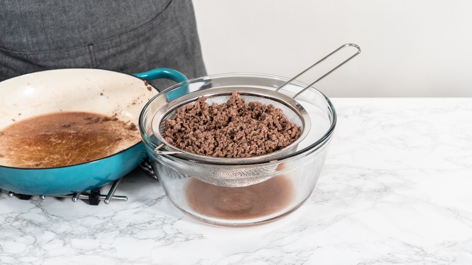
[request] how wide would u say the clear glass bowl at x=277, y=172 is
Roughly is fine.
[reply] 20 cm
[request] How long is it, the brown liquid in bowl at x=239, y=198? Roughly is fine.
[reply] 12 cm
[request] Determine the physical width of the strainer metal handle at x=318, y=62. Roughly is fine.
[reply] 2 cm
